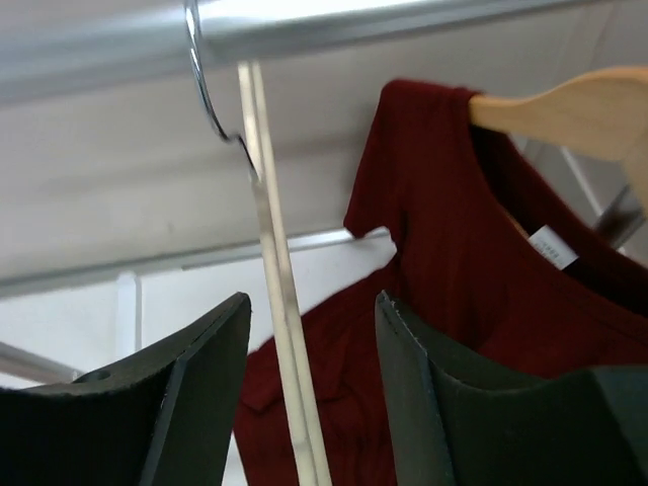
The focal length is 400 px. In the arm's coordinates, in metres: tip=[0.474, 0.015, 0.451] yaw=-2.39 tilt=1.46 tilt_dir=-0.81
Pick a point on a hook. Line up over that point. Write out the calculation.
Hook: pixel (192, 14)
Where the gripper would land: (361, 442)
Offset right in the picture ≈ -0.023 m
Offset up in the picture ≈ 0.052 m
Picture right, in the arm's axes = (cos(yaw), sin(yaw)) = (cos(-2.39), sin(-2.39)) = (-0.731, -0.683)
Picture up, in the arm's axes = (-sin(yaw), cos(yaw)) = (0.683, -0.731)
Move = offset right · picture right + offset up · picture up = -0.023 · (-0.731, -0.683) + 0.052 · (0.683, -0.731) = (0.052, -0.022) m
New position = tip + move = (0.474, 0.015) + (0.052, -0.022) = (0.526, -0.007) m
Distance to move = √(0.052² + (-0.022)²) = 0.056 m
Lined up to begin with (within 0.02 m)? 0.056 ≥ 0.02, so no
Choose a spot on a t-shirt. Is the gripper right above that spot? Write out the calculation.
T-shirt: pixel (439, 179)
Where the gripper would land: (361, 442)
Offset right in the picture ≈ 0.089 m
Offset up in the picture ≈ 0.167 m
Picture right, in the arm's axes = (cos(yaw), sin(yaw)) = (cos(-2.39), sin(-2.39)) = (-0.731, -0.683)
Picture up, in the arm's axes = (-sin(yaw), cos(yaw)) = (0.683, -0.731)
Move = offset right · picture right + offset up · picture up = 0.089 · (-0.731, -0.683) + 0.167 · (0.683, -0.731) = (0.049, -0.183) m
New position = tip + move = (0.474, 0.015) + (0.049, -0.183) = (0.523, -0.168) m
Distance to move = √(0.049² + (-0.183)²) = 0.189 m
Lined up (within 0.02 m)? 0.189 ≥ 0.02, so no
